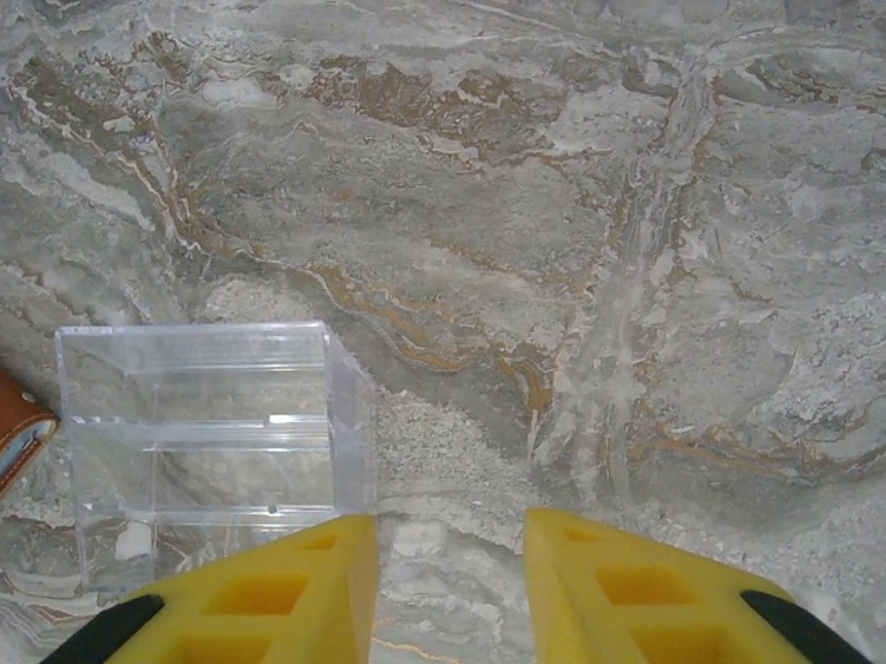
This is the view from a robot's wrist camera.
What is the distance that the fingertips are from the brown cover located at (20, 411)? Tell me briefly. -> My estimate: 10.0 in.
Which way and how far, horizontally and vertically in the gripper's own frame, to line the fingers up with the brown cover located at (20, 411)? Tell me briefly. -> Go 7.8 in left and 2.7 in down.
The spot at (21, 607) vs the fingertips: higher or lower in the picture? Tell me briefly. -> In the picture, the spot at (21, 607) appears lower than the fingertips.
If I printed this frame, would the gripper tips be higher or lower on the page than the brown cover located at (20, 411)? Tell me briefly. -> The gripper tips are lower in the frame.
